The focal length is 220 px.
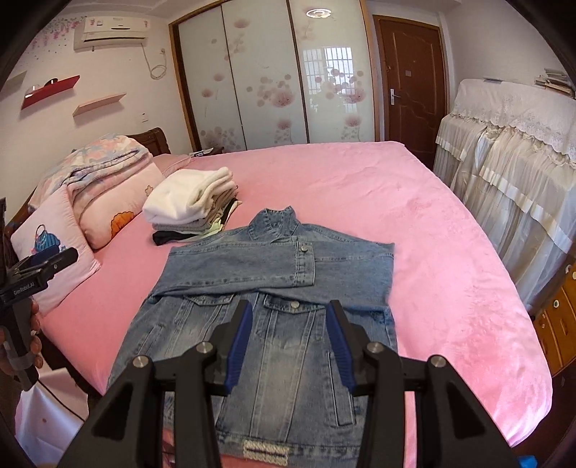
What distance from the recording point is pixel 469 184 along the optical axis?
1002 millimetres

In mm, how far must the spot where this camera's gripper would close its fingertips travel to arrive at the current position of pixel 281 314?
288

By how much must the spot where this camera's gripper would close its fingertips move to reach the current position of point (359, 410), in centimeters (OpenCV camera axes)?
(10.0, 19.6, 11.2)

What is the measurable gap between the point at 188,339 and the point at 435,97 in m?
3.220

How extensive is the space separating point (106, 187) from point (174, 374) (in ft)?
3.691

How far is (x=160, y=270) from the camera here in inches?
22.64

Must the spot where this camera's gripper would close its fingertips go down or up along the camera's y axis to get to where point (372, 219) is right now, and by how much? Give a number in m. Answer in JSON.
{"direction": "up", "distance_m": 0.122}

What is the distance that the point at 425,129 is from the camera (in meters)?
2.127

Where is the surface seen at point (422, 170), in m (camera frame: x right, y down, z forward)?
(0.641, -0.373, 0.867)

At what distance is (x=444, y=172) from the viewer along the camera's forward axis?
1.438 meters

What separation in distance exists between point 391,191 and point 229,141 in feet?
6.943

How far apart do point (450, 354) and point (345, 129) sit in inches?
85.65

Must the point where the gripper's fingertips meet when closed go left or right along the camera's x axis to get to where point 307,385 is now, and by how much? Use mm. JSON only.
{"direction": "right", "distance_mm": 28}

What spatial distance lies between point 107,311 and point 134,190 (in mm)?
739

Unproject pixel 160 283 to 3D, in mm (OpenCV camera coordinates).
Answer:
(-336, 91, 503)

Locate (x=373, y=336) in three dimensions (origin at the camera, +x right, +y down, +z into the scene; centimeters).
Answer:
(14.4, 14.8, 33.4)

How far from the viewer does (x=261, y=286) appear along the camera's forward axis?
461 mm

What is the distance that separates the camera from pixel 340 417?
0.239 metres

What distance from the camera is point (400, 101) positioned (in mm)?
2002

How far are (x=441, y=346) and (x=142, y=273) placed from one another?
771 mm

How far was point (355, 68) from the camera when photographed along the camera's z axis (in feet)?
4.886

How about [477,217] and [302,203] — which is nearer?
[302,203]

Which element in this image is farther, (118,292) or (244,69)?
(244,69)

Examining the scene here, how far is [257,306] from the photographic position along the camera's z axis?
0.424m

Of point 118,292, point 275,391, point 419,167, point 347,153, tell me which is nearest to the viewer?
point 275,391

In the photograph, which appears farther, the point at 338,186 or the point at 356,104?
the point at 356,104

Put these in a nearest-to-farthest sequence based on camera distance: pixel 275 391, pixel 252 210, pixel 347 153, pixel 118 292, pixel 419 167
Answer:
pixel 275 391
pixel 118 292
pixel 252 210
pixel 419 167
pixel 347 153
